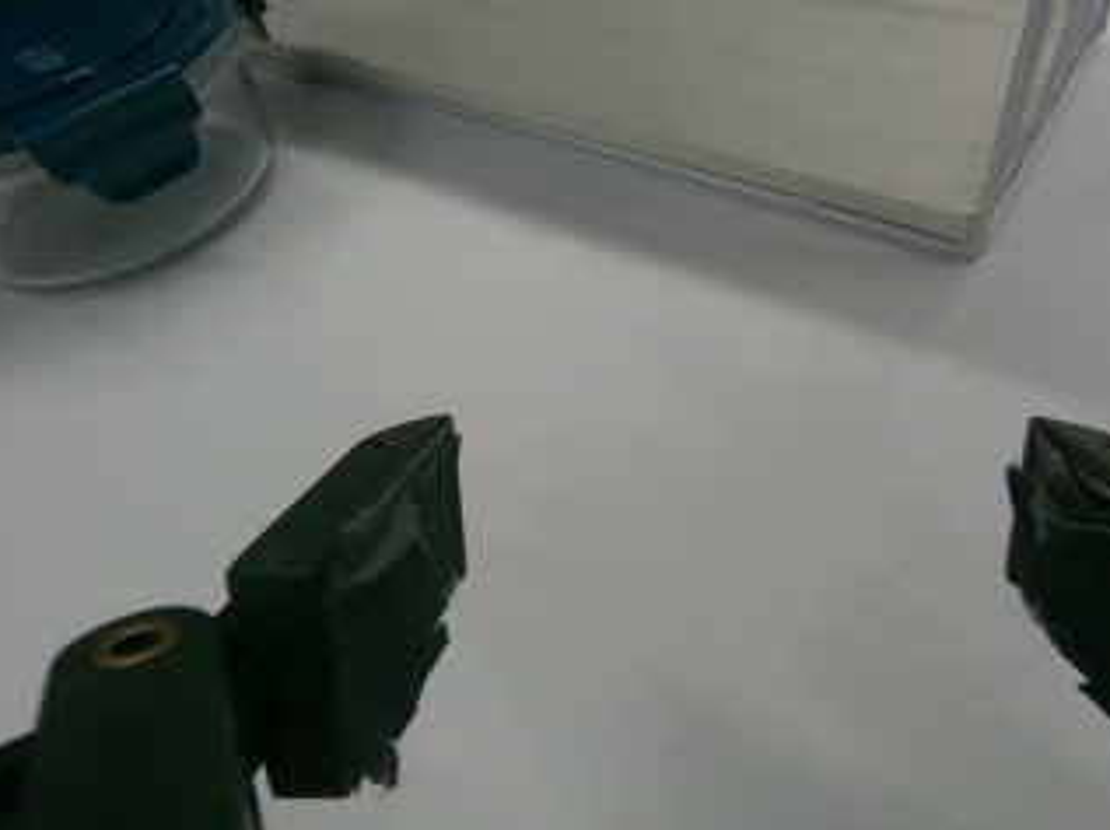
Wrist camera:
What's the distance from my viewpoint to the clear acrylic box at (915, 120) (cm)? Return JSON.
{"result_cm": 26.8}

